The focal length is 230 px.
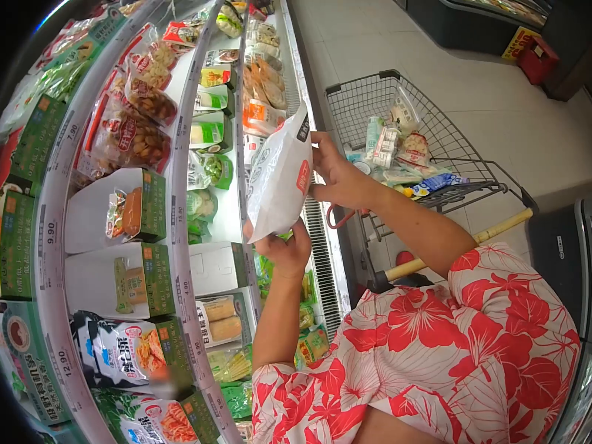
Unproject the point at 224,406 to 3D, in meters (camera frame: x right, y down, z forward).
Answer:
(-0.166, 0.383, 0.348)

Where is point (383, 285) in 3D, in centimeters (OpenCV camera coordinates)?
(18.3, 13.5, 44.3)

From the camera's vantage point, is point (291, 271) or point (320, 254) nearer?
point (291, 271)

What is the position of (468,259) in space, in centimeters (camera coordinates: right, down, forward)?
(23.1, 4.9, 24.0)

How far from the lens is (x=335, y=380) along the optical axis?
231 millimetres

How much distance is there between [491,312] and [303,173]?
0.257 meters

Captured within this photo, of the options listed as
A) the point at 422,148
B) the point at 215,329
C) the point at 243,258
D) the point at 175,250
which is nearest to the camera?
the point at 175,250

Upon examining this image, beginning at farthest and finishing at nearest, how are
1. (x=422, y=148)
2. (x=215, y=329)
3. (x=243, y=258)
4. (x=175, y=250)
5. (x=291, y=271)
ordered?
(x=422, y=148) → (x=243, y=258) → (x=215, y=329) → (x=175, y=250) → (x=291, y=271)

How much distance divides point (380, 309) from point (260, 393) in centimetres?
26.1

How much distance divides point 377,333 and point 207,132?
2.546 ft

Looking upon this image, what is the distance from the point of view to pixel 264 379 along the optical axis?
0.313 metres

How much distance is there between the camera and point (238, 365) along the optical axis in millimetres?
608

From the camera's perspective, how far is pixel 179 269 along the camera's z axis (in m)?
0.391

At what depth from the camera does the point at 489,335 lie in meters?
0.135

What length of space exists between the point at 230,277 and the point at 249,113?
74.1cm

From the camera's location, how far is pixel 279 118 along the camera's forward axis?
106.2cm

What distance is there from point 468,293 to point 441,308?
39 mm

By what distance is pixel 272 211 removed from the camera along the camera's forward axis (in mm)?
221

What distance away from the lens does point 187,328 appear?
1.195 ft

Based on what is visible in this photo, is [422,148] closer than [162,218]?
No

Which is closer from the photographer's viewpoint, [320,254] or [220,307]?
[220,307]

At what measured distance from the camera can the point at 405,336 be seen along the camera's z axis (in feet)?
0.744

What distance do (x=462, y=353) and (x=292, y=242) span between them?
265 millimetres
